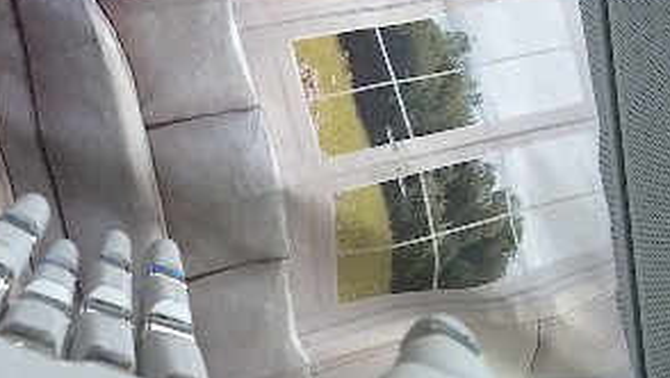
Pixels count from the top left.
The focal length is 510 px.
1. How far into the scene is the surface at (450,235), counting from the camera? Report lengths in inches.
28.8 inches
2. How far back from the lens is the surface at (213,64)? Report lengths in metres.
0.630 metres
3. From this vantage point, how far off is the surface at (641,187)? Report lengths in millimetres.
1628 millimetres
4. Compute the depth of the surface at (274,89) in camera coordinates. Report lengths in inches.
26.0 inches
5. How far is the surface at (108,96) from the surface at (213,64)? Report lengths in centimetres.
13.7 centimetres
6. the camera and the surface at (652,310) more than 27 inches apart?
yes
